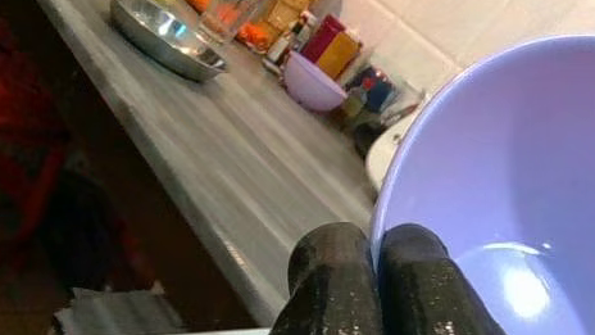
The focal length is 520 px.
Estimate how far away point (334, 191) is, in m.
0.655
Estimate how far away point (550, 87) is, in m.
0.124
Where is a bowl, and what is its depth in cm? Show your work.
Pixel: (309, 86)
Endpoints: (285, 65), (334, 107)
Apparent span = √((334 - 285)² + (107 - 65)²) = 65 px
Physical span ≈ 12.1 cm
Depth = focal length · physical span / apparent span = 520 · 12.1 / 65 = 96.8 cm
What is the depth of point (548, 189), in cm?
14.5
